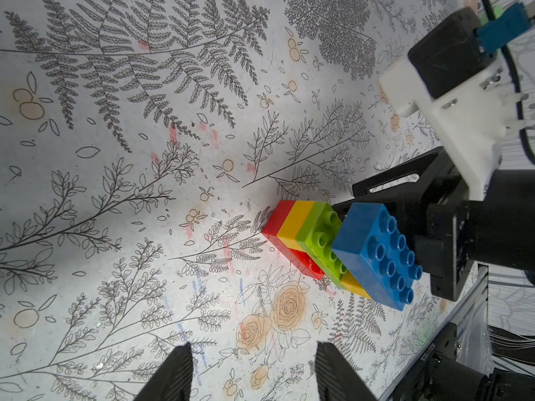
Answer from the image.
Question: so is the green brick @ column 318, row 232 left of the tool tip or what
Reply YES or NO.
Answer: NO

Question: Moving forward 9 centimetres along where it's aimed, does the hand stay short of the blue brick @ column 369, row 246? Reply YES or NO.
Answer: NO

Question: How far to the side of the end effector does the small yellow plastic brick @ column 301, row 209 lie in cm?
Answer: 4 centimetres right

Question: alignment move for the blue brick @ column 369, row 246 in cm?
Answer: 6 centimetres right and 1 centimetre up

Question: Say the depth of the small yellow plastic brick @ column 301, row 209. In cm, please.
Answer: about 18 centimetres

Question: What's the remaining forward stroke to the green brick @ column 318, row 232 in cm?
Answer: about 8 centimetres

